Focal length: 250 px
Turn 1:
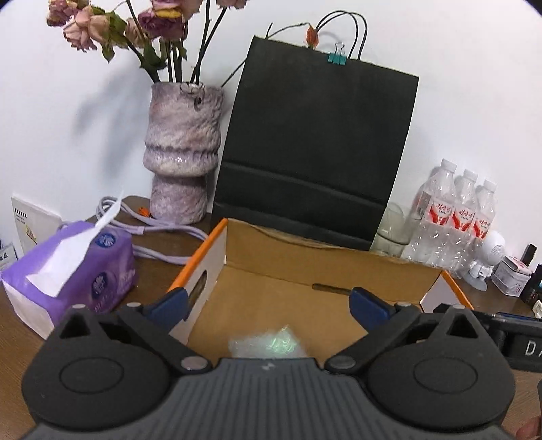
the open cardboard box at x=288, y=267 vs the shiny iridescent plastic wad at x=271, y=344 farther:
The open cardboard box
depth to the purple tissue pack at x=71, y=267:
0.145 metres
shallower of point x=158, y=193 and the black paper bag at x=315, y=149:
The black paper bag at x=315, y=149
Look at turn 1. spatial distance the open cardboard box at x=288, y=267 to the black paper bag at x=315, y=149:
0.170 metres
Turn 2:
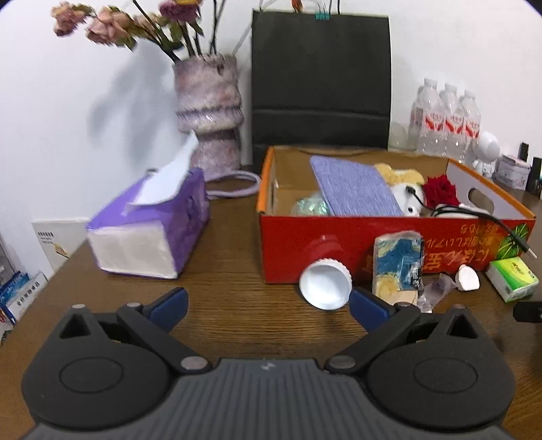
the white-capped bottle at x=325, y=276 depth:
0.199 metres
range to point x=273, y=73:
0.385 metres
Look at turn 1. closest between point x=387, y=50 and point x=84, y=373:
Point x=84, y=373
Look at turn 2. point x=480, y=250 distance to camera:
0.195 metres
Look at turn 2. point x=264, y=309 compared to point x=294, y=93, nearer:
Point x=264, y=309
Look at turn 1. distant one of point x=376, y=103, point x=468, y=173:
Point x=468, y=173
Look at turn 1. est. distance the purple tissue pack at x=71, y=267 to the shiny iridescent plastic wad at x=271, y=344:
0.202 metres
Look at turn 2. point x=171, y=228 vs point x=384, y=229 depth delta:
0.032 metres
